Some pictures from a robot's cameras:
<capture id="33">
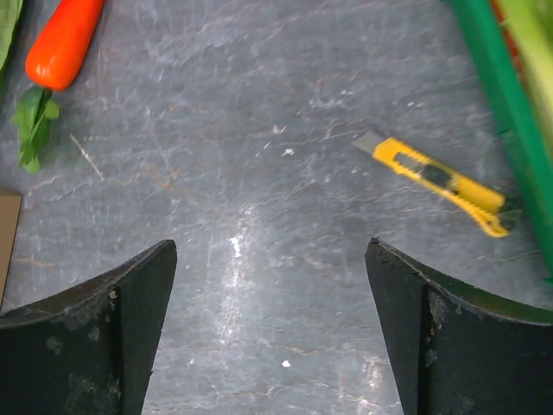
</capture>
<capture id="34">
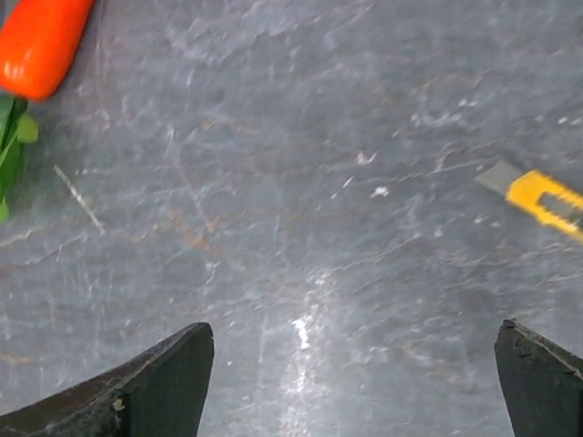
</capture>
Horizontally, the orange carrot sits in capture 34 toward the left.
